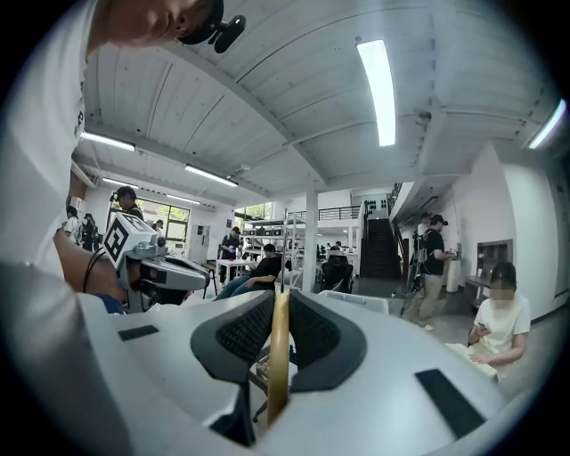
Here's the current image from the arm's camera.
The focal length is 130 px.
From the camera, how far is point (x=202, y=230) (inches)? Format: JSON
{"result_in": 212.6}

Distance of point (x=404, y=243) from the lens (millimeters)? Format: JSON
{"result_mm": 3301}

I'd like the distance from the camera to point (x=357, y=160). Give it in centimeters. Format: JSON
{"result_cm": 226.3}

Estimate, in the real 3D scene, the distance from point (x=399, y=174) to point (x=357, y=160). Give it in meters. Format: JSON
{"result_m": 0.968}

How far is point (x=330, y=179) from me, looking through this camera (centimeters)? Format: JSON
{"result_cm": 307.6}

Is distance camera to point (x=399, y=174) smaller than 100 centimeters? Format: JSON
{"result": false}

